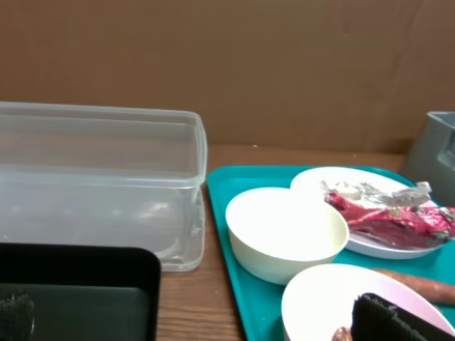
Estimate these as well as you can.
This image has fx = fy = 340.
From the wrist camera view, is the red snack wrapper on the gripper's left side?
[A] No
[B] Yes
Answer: A
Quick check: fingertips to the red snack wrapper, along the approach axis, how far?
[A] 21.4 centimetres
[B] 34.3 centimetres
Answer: A
